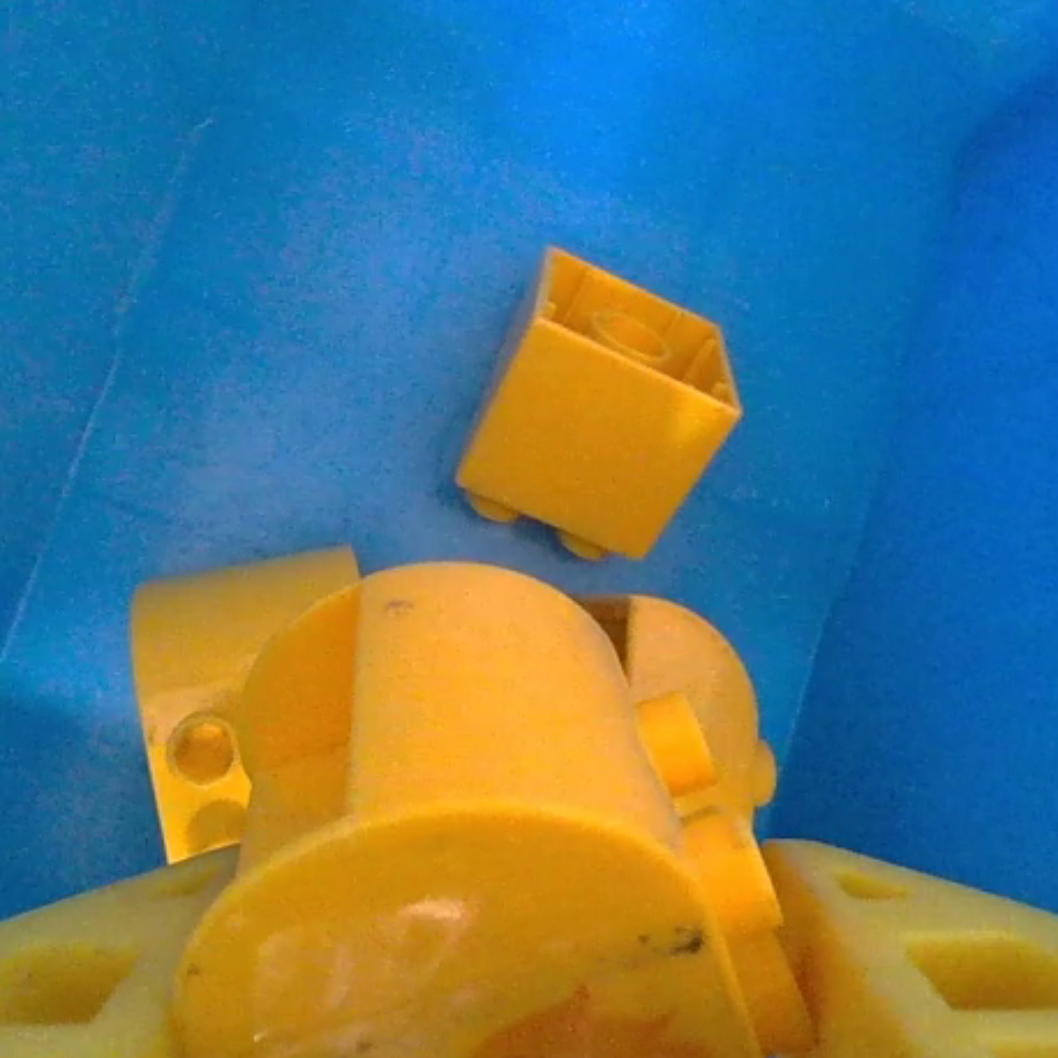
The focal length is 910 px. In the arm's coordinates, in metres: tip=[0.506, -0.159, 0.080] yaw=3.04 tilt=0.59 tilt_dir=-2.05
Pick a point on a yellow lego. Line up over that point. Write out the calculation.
Yellow lego: at (615, 400)
Where the gripper would land: (523, 894)
Error right in the image ≈ 0.019 m
Error up in the image ≈ 0.059 m
Image right, in the arm's axes = (cos(yaw), sin(yaw)) = (cos(3.04), sin(3.04)) = (-0.995, 0.101)
Image up, in the arm's axes = (-sin(yaw), cos(yaw)) = (-0.101, -0.995)
Move = error right × image right + error up × image up = 0.019 × (-0.995, 0.101) + 0.059 × (-0.101, -0.995) = (-0.025, -0.057) m
New position = tip + move = (0.506, -0.159) + (-0.025, -0.057) = (0.481, -0.216) m
Length of the move = √((-0.025)² + (-0.057)²) = 0.062 m
Lined up to begin with (within 0.02 m)? 0.062 ≥ 0.02, so no
